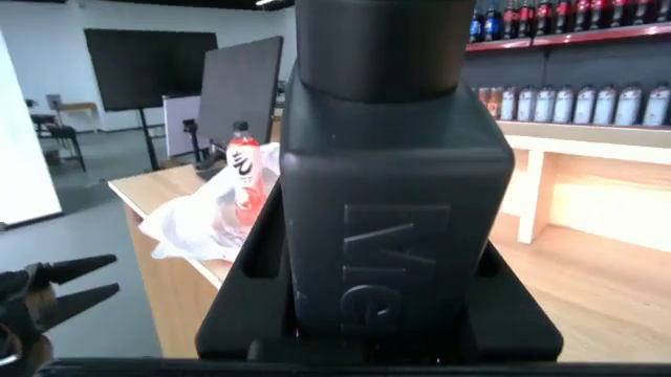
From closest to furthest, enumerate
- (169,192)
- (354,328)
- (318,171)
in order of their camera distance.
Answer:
(318,171) → (354,328) → (169,192)

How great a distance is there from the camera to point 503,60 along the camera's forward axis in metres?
2.025

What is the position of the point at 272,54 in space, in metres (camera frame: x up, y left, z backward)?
(0.329, 0.153, -0.851)

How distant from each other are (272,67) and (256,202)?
0.368 meters

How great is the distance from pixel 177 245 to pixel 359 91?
55.3cm

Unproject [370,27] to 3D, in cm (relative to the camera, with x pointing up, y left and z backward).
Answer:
(2.3, -0.5, -4.9)

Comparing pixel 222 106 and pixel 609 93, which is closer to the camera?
pixel 222 106

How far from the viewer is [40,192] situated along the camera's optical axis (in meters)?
2.946

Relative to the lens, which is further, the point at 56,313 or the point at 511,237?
the point at 511,237

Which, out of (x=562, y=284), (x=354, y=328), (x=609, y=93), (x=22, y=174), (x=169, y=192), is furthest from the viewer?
(x=22, y=174)

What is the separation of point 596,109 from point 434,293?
207.2 cm

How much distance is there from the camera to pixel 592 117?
1.690 meters

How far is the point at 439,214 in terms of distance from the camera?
0.174 feet

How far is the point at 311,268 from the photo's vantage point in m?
0.061

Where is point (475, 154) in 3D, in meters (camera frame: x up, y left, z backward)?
(0.005, -0.020, -0.049)

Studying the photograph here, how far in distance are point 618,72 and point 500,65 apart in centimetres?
56.7

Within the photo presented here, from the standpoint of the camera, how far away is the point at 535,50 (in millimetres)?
1892

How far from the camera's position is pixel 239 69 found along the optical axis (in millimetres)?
1013

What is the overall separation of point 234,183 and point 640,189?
0.696 m

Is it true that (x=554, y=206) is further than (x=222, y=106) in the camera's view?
No

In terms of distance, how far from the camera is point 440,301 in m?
0.067

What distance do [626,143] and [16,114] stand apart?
380.9 cm

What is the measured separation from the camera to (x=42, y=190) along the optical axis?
2953mm
